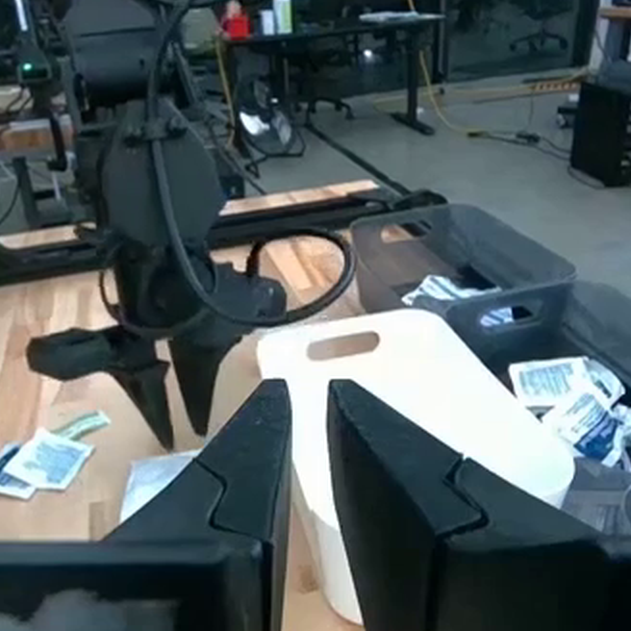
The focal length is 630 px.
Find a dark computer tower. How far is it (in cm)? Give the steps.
Position in the image: (622, 110)
Endpoints: (610, 186), (625, 85)
Span in the image = √((625 − 610)² + (186 − 85)²) = 102 px
Actual span ≈ 47.2 cm
Depth = focal length × actual span ÷ span in the image = 630 × 47.2 ÷ 102 = 291.5 cm
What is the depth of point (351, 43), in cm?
420.2
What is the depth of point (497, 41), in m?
4.424
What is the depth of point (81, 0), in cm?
35.9
